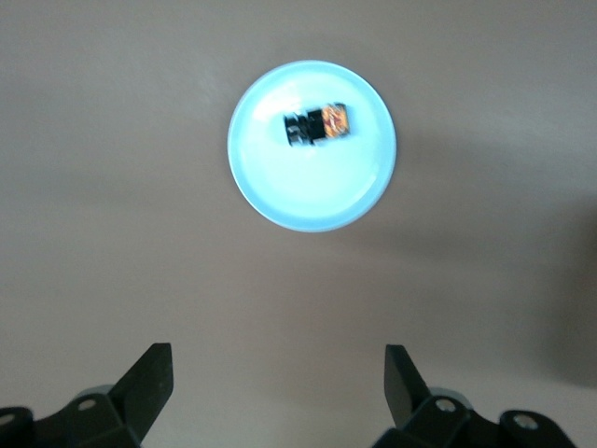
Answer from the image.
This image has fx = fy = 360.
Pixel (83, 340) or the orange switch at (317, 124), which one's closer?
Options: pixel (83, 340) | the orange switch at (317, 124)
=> the orange switch at (317, 124)
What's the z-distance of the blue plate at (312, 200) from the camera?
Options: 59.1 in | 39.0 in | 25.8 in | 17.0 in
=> 17.0 in
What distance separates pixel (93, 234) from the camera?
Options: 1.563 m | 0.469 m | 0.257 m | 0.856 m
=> 0.469 m
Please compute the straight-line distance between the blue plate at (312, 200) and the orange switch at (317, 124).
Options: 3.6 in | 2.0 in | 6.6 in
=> 3.6 in
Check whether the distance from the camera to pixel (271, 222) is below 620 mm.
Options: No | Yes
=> Yes
